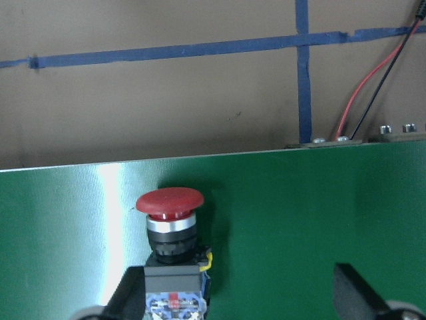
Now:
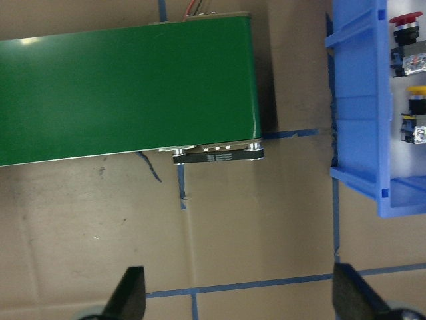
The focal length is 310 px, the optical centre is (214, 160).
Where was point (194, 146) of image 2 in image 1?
out of view
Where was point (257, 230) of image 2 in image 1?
out of view
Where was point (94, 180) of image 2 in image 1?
out of view
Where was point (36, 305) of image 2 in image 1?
out of view
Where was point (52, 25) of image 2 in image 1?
[121, 121]
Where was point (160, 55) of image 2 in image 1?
[321, 202]
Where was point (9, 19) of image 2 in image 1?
[58, 111]
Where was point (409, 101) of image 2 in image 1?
out of view
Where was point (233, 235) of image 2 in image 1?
out of view
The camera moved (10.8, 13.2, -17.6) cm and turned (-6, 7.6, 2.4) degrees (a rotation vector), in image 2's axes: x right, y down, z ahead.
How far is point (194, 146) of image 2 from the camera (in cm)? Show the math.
Same point in image 1: out of view, so can't triangulate
Estimated depth ≈ 39.7 cm
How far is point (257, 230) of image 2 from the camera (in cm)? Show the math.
Same point in image 1: out of view, so can't triangulate
Estimated depth ≈ 49.0 cm
